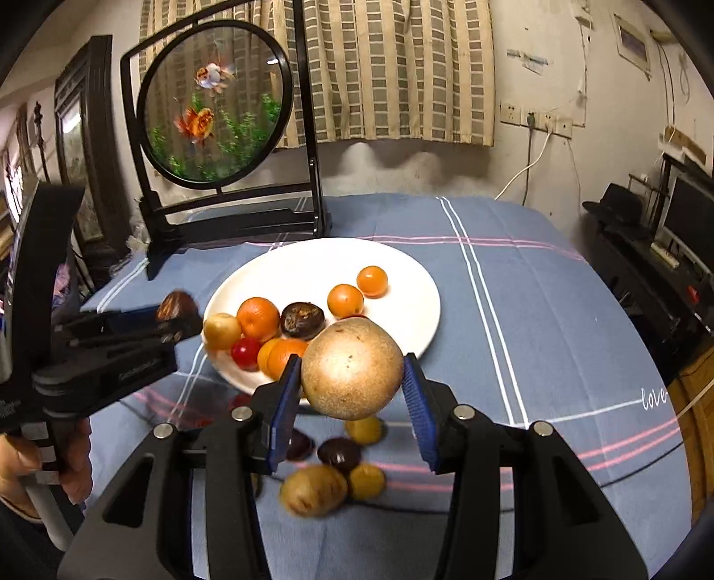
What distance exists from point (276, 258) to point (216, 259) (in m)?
0.146

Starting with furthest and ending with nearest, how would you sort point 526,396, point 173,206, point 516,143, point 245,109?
point 516,143, point 173,206, point 245,109, point 526,396

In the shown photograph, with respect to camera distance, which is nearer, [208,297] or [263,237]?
[208,297]

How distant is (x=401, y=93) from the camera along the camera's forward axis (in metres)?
0.724

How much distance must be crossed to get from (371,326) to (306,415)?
141 mm

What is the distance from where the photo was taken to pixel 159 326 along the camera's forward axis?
13.2cm

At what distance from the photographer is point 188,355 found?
0.872 ft

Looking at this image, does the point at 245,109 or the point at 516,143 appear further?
the point at 516,143

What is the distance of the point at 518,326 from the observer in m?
0.253

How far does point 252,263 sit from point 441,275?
24.8 centimetres

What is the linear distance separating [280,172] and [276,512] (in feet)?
3.615

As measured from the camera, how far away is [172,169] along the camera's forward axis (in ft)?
1.223

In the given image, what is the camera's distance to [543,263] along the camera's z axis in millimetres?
328

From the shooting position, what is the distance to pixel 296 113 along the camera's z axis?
2.384 ft

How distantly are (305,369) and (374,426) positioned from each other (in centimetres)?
11.1

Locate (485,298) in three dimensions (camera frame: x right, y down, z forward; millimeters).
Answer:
(153, 9, 293)

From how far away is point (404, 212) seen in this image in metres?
0.487

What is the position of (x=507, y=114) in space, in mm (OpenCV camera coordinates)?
(568, -654, 740)

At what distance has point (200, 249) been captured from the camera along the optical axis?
47.2cm

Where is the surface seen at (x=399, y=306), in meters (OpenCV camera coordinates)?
(0.051, 0.017, 0.300)

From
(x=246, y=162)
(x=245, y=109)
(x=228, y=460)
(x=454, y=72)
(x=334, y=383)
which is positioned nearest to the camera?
(x=228, y=460)

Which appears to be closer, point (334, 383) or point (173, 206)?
point (334, 383)

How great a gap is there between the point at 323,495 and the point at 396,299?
0.224 m
